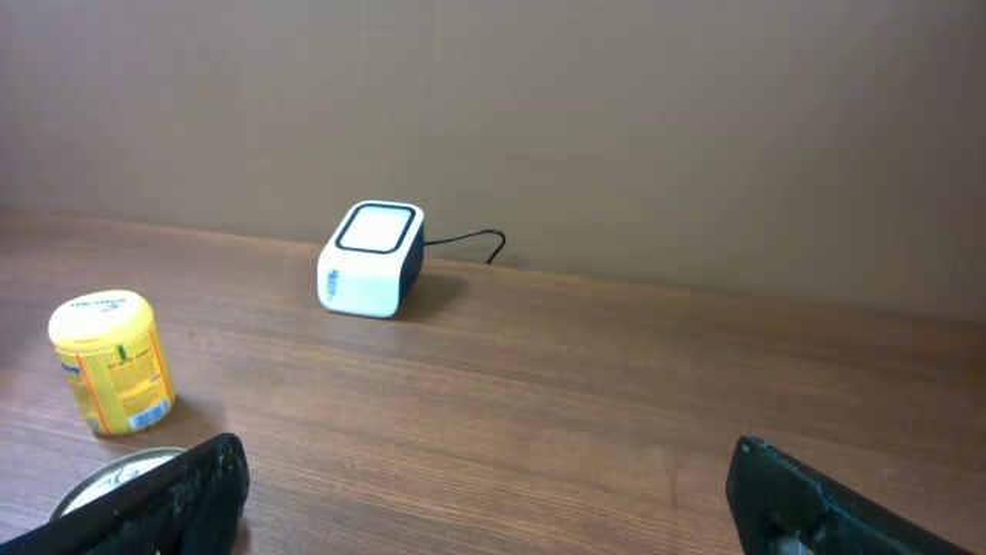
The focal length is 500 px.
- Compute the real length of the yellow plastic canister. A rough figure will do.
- Estimated 101 mm.
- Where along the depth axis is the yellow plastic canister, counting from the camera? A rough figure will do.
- It's about 325 mm away.
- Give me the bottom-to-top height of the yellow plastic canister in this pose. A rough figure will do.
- It's 93 mm tall.
